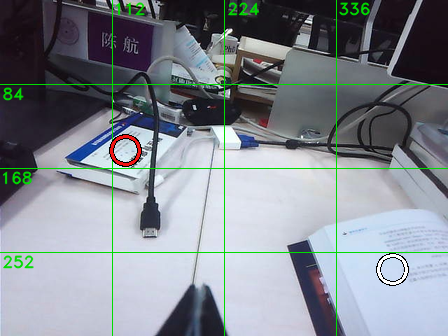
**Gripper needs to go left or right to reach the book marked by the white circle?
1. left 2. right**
2

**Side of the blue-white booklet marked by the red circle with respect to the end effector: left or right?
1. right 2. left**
2

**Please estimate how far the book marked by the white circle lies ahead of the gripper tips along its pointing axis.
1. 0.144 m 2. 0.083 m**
1

